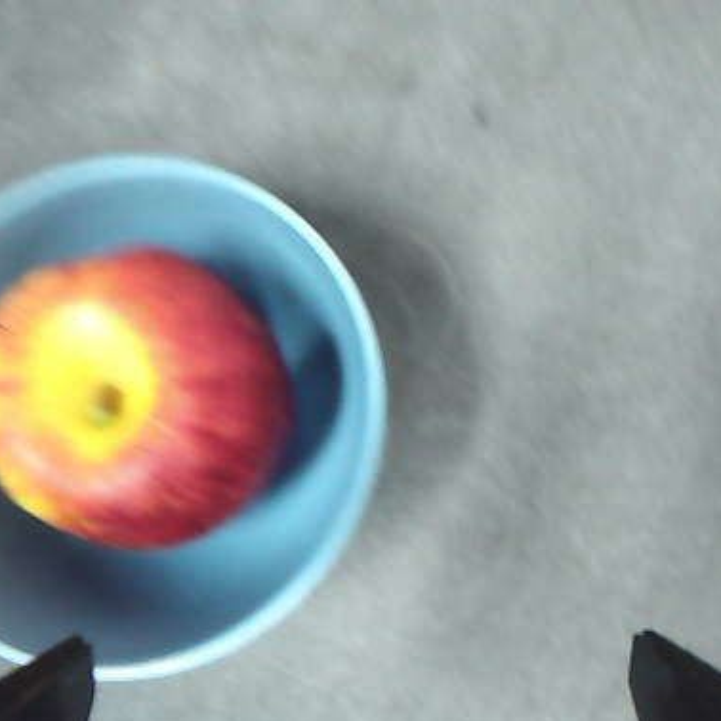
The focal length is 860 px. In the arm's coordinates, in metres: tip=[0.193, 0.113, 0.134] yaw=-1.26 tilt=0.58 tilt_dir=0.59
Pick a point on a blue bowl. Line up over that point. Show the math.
Blue bowl: pixel (311, 363)
Going straight down, the gripper lands at: (436, 641)
Error right in the image: about -0.032 m
Error up in the image: about 0.076 m
Image right, in the arm's axes = (cos(yaw), sin(yaw)) = (cos(-1.26), sin(-1.26)) = (0.306, -0.952)
Image up, in the arm's axes = (-sin(yaw), cos(yaw)) = (0.952, 0.306)
Move = error right * image right + error up * image up = -0.032 * (0.306, -0.952) + 0.076 * (0.952, 0.306) = (0.063, 0.054) m
Goal = tip + move = (0.193, 0.113) + (0.063, 0.054) = (0.256, 0.167) m
Length of the move = sqrt(0.063^2 + 0.054^2) = 0.083 m
Lined up already (within 0.02 m)? 0.083 >= 0.02, so no
